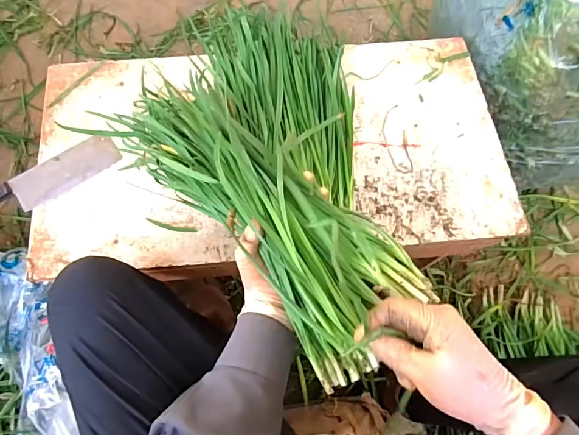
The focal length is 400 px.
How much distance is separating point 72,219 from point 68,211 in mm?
16

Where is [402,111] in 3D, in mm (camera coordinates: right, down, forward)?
(198, -187, 728)

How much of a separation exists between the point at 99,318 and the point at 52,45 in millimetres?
1020

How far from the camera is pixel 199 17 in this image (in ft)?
3.82

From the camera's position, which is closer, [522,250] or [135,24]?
[522,250]

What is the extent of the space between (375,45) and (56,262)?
670 mm

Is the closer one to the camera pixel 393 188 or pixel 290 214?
pixel 290 214

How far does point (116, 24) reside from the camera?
45.01 inches

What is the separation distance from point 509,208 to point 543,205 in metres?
0.45

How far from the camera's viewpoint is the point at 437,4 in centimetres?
99.4

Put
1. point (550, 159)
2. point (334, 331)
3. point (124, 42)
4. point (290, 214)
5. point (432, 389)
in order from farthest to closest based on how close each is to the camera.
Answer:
point (124, 42) → point (550, 159) → point (290, 214) → point (334, 331) → point (432, 389)

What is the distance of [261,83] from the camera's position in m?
0.69

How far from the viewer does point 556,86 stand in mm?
713

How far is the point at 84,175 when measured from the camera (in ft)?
2.08

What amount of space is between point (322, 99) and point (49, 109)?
1.555ft

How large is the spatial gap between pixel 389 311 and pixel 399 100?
1.564 feet

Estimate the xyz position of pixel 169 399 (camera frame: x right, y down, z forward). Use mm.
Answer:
(-127, 193, 421)

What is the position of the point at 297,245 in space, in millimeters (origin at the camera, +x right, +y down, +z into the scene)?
(8, 30, 439)

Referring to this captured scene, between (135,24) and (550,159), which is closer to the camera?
(550,159)

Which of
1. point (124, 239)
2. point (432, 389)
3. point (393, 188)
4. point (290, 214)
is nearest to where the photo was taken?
point (432, 389)

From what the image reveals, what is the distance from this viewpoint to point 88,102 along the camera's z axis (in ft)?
2.26

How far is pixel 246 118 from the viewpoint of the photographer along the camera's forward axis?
26.50 inches

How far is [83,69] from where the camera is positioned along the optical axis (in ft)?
2.36
